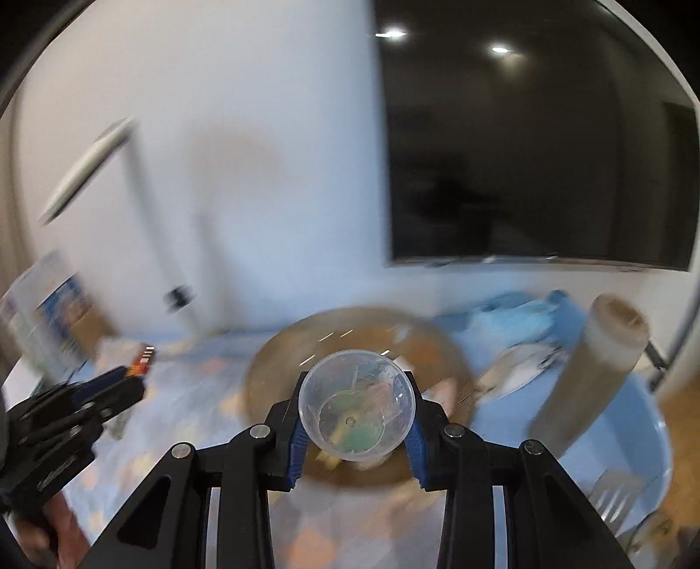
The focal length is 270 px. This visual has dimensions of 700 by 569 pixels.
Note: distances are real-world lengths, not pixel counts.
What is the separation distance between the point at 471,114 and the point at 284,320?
44.5 centimetres

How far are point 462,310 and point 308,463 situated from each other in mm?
384

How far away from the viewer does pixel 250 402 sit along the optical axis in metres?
0.280

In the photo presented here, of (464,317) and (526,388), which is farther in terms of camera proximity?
(464,317)

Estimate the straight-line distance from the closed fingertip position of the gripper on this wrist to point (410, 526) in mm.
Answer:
209

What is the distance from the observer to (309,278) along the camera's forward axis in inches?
17.61

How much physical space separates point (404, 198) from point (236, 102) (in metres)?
0.288

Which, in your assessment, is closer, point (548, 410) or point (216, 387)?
point (548, 410)

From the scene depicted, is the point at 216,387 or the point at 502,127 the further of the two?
the point at 216,387

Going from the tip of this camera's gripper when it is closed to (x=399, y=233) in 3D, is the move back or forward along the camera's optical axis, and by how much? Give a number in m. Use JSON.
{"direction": "forward", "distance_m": 0.171}

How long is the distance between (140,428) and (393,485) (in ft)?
1.299

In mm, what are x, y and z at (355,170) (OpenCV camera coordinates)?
(3, -198, 348)

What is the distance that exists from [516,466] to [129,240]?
61.8 cm

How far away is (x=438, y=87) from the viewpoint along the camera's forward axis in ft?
0.669

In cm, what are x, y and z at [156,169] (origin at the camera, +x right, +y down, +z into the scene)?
(-33.1, -23.6, 31.8)

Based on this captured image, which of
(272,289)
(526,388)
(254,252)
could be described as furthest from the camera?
(272,289)

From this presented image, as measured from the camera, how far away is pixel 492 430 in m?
0.290

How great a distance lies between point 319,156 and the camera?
0.336 metres

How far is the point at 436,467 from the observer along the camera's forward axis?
6.9 cm

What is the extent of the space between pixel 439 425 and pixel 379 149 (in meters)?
0.359

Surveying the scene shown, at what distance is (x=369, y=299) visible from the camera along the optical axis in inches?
18.58

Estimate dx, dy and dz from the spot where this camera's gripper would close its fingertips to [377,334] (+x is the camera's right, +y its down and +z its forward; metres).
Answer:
(0.035, 0.000, 0.268)

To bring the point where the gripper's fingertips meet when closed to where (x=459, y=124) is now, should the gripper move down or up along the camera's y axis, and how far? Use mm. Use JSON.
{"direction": "up", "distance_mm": 238}

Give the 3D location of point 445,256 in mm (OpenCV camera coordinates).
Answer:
(114, -65, 314)

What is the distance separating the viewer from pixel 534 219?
278mm

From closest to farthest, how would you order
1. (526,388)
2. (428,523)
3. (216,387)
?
(428,523)
(526,388)
(216,387)

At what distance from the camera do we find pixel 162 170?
32.2 centimetres
